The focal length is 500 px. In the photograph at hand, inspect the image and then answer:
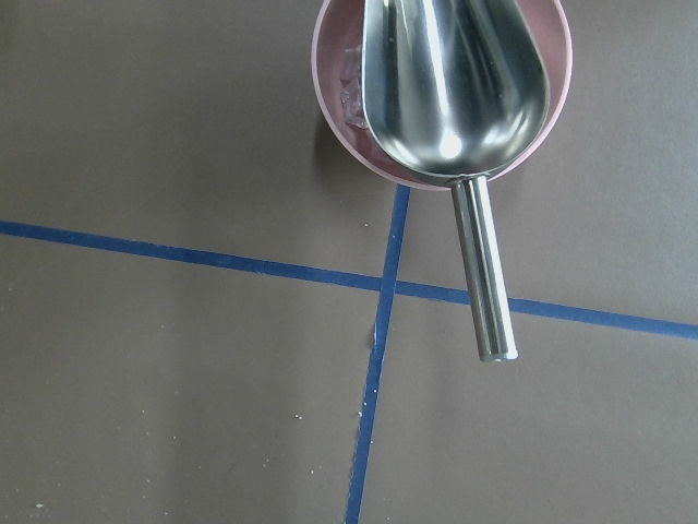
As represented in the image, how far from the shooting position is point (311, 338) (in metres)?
0.366

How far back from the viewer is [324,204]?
0.363 m

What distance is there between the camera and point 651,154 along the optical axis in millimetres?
357

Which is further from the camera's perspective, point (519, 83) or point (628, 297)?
point (628, 297)

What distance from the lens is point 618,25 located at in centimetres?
35.5

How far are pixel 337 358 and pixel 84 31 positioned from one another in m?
0.299

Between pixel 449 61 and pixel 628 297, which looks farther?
pixel 628 297

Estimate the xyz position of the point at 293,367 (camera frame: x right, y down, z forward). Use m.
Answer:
(-0.041, 0.078, 0.367)

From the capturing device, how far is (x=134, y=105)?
36.3cm

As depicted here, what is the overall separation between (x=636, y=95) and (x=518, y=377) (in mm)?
217

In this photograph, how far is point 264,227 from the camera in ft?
1.195

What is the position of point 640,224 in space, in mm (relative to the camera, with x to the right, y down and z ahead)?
(207, -26, 359)

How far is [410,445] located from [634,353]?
174 mm

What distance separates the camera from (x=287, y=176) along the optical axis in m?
0.363

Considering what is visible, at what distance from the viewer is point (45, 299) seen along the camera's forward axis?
0.369m

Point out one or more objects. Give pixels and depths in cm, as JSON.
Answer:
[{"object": "scoop", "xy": [454, 75], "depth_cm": 27.6}, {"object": "bowl", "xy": [337, 108], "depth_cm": 31.1}]

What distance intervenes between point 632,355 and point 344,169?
246 millimetres
